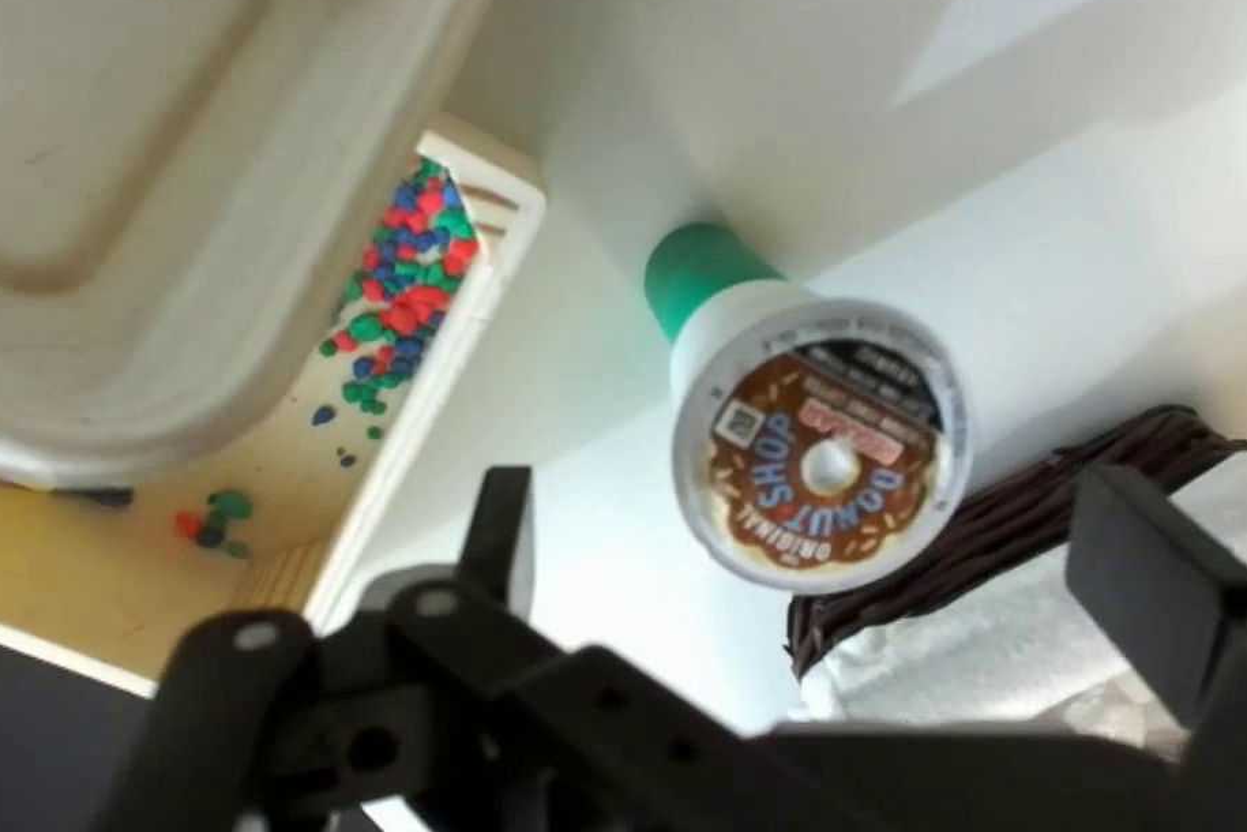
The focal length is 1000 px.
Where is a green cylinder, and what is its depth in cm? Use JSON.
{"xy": [702, 261], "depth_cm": 22.4}
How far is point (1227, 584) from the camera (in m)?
0.12
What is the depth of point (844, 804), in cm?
7.6
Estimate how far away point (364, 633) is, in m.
0.12
